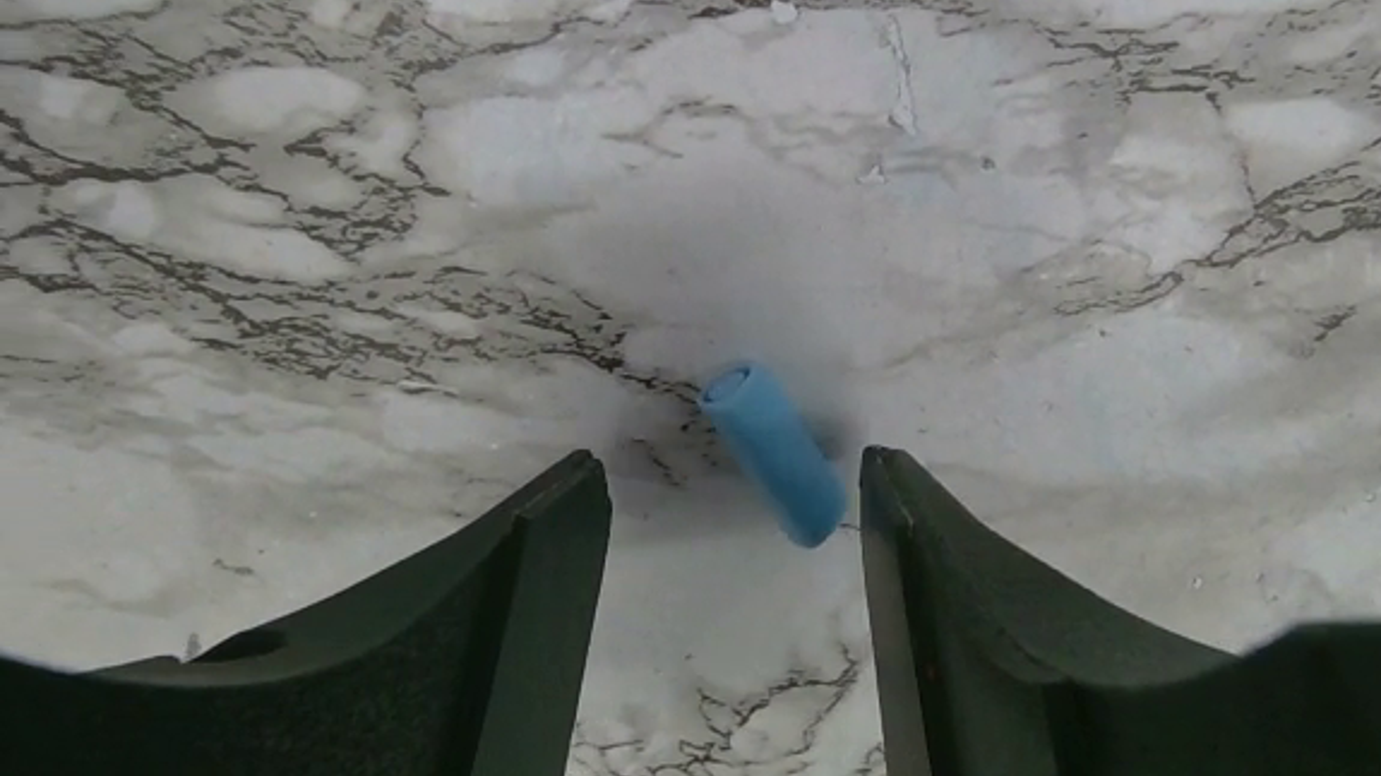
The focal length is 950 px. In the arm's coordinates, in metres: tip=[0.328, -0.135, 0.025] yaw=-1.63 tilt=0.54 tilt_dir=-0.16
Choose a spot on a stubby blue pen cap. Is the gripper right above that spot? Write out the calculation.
Stubby blue pen cap: pixel (776, 455)
Going straight down, the gripper lands at: (731, 459)
Error right in the image ≈ 0.007 m
Error up in the image ≈ 0.000 m
Image right, in the arm's axes = (cos(yaw), sin(yaw)) = (cos(-1.63), sin(-1.63)) = (-0.059, -0.998)
Image up, in the arm's axes = (-sin(yaw), cos(yaw)) = (0.998, -0.059)
Move = error right × image right + error up × image up = 0.007 × (-0.059, -0.998) + 0.000 × (0.998, -0.059) = (0.000, -0.007) m
Goal = tip + move = (0.328, -0.135) + (0.000, -0.007) = (0.328, -0.142) m
Length of the move = √(0.000² + (-0.007)²) = 0.007 m
Lined up (within 0.02 m)? 0.007 < 0.02, so yes
